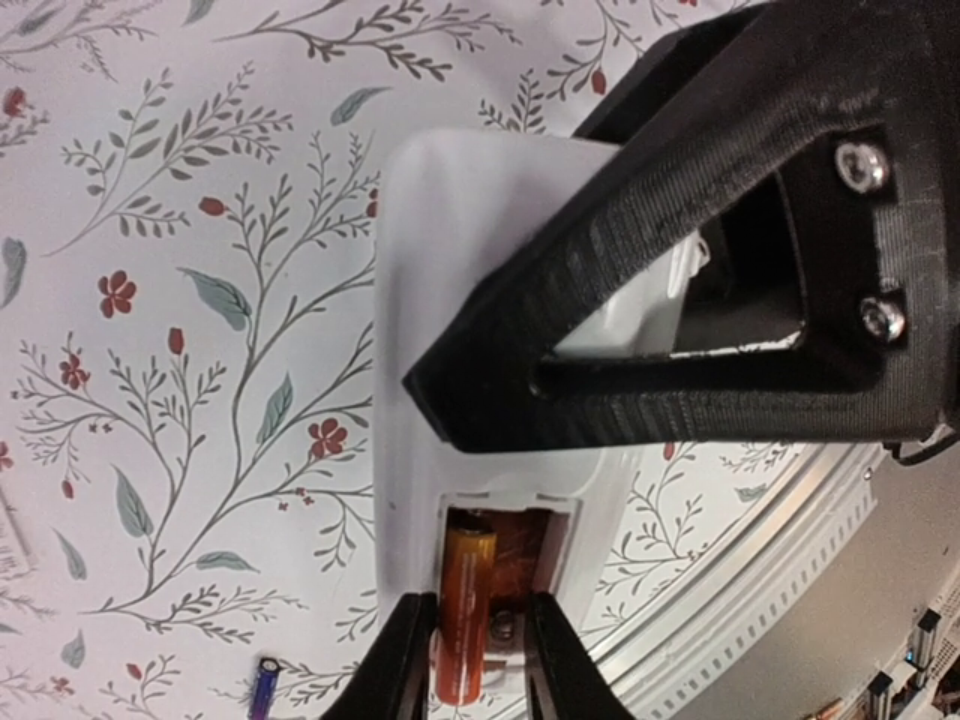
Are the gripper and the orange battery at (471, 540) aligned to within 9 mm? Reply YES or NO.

NO

